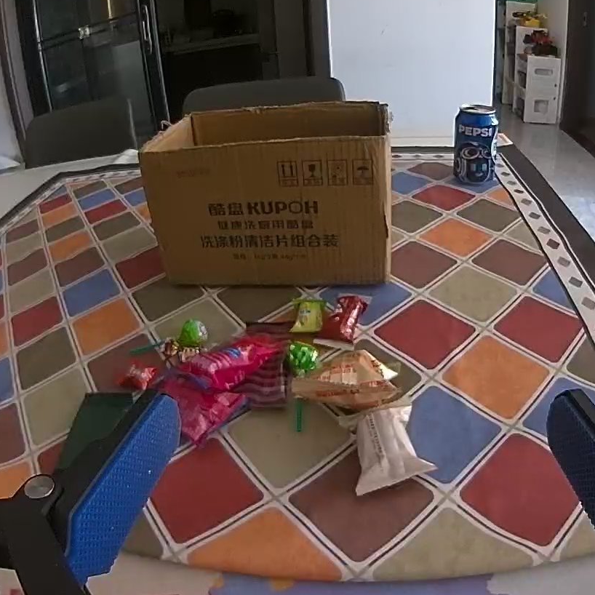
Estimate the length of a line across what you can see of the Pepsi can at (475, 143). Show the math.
Actual size ≈ 11.7 cm
Opposite edges: (474, 184), (477, 104)
Size in pixels = √((477 − 474)² + (184 − 104)²) = 80 px
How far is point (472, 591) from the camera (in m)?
0.19
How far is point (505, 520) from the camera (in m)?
0.23
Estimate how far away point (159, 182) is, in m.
0.38
